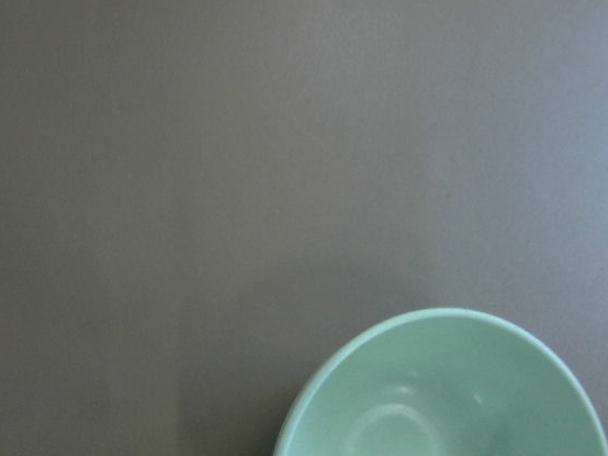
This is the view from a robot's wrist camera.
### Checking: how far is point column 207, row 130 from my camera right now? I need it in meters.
0.237 meters

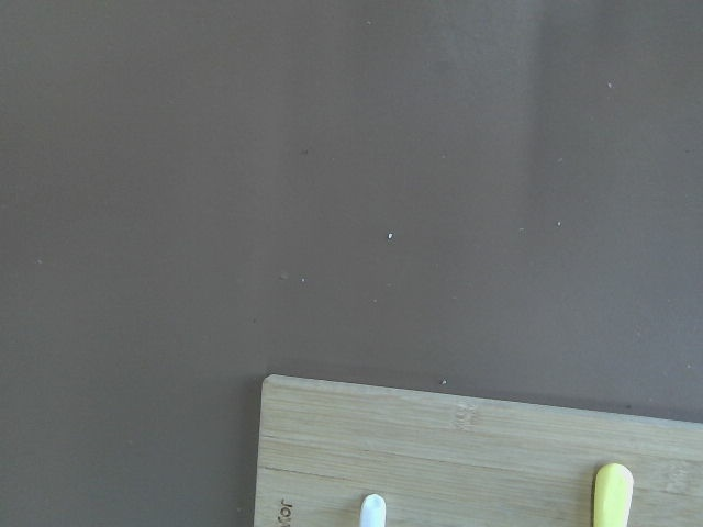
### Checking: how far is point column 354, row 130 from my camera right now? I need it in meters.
0.365 meters

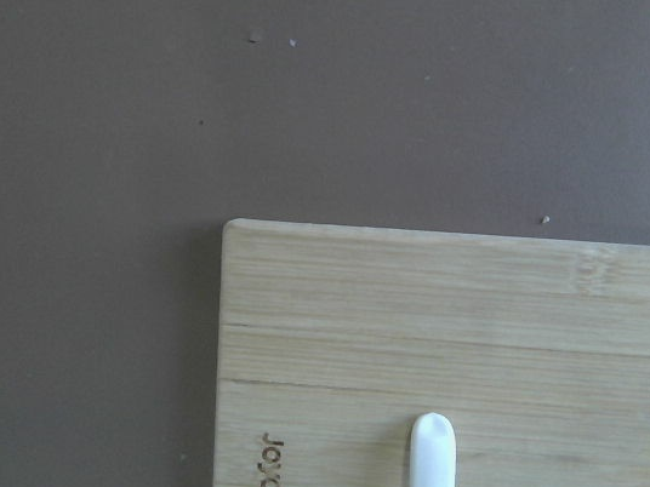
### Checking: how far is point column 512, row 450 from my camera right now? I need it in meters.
0.219 meters

